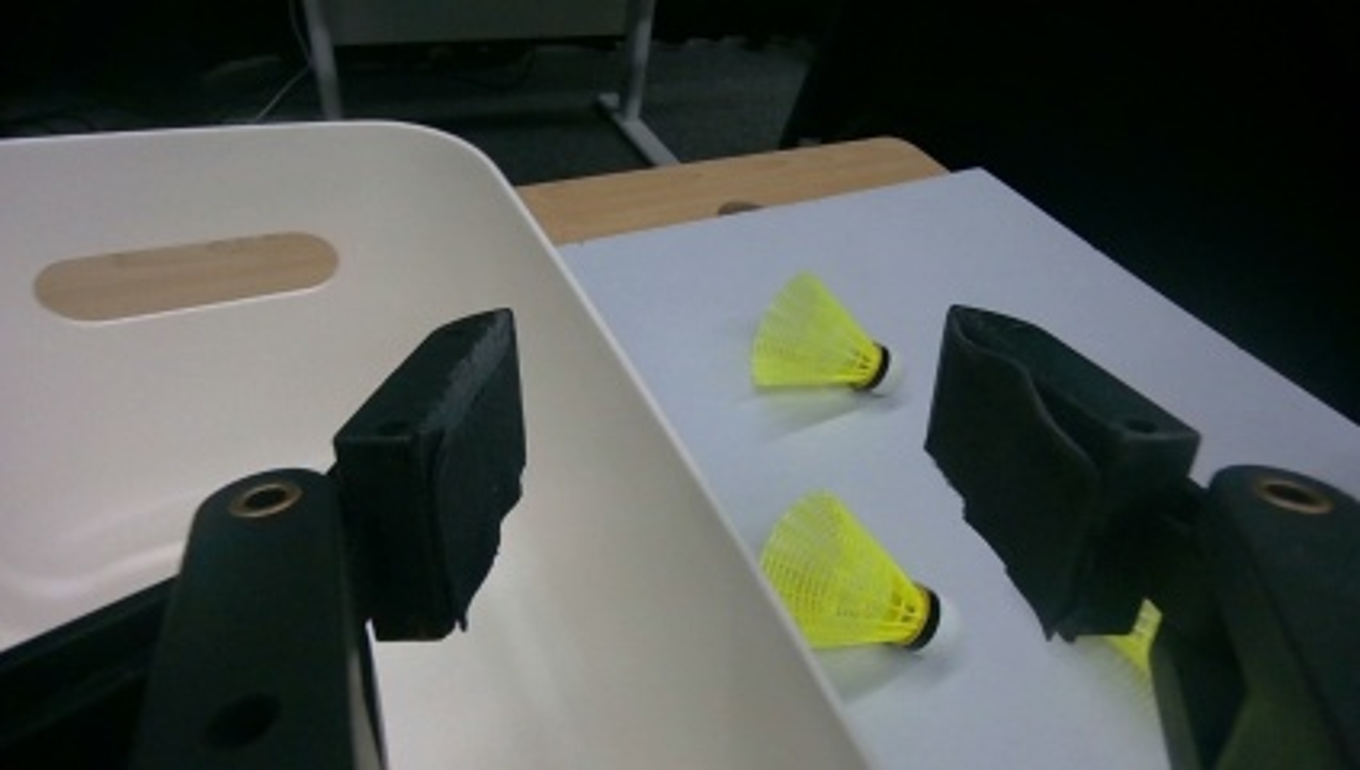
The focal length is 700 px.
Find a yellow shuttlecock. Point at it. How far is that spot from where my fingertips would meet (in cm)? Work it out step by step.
Where the fingertips would meet: pixel (710, 355), depth ≈ 10.8 cm
Yellow shuttlecock: pixel (851, 598), depth ≈ 25.9 cm
Forward = object depth − fingertip depth = 25.9 − 10.8 = 15.1 cm
Right of the fingertips ≈ 5.9 cm
Down from the fingertips ≈ 8.4 cm
Straight-line distance = √(forward² + right² + down²) = √(15.1² + 5.9² + 8.4²) = 18.3 cm
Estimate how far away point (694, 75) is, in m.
2.237
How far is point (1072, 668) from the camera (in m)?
0.299
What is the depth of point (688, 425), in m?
0.355
